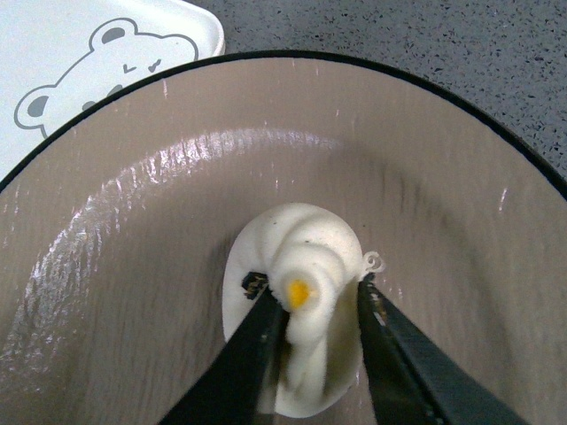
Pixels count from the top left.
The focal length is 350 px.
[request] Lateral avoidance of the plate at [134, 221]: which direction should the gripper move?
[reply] right
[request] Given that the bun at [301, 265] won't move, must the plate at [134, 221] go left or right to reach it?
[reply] right
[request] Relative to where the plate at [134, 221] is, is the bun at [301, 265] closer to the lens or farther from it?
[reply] closer
